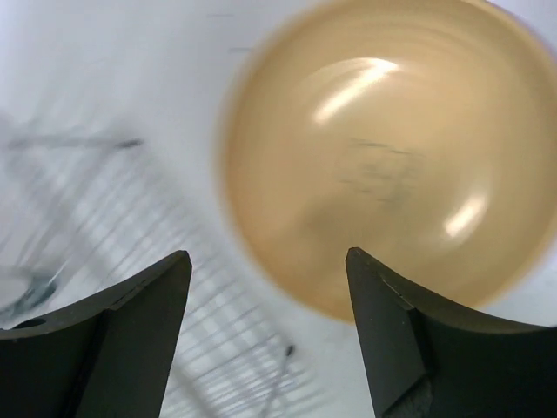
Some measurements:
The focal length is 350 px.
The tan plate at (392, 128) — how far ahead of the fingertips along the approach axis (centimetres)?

about 8.7 cm

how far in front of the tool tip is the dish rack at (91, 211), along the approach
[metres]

about 0.147 m

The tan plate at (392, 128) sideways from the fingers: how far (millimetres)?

72 mm to the right

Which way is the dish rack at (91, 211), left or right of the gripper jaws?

left

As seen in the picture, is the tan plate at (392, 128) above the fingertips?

yes

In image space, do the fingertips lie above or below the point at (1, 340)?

above

